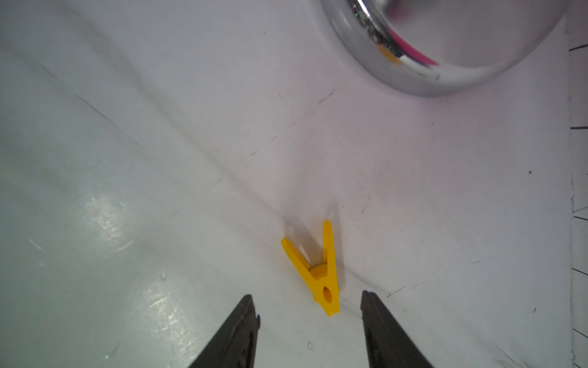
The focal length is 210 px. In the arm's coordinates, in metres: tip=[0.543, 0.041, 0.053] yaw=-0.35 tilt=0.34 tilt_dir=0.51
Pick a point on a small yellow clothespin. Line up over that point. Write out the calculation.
Small yellow clothespin: pixel (319, 276)
Going straight down, the gripper lands at: (288, 259)
Gap right in the image ≈ 0.019 m
Gap up in the image ≈ -0.010 m
Image right, in the arm's axes = (cos(yaw), sin(yaw)) = (cos(-0.35), sin(-0.35)) = (0.939, -0.343)
Image up, in the arm's axes = (-sin(yaw), cos(yaw)) = (0.343, 0.939)
Move = gap right × image right + gap up × image up = 0.019 × (0.939, -0.343) + (-0.010) × (0.343, 0.939) = (0.014, -0.016) m
Target = tip + move = (0.543, 0.041) + (0.014, -0.016) = (0.557, 0.025) m
Length of the move = √(0.014² + (-0.016)²) = 0.021 m
Lined up before moving (within 0.02 m)? 0.021 ≥ 0.02, so no
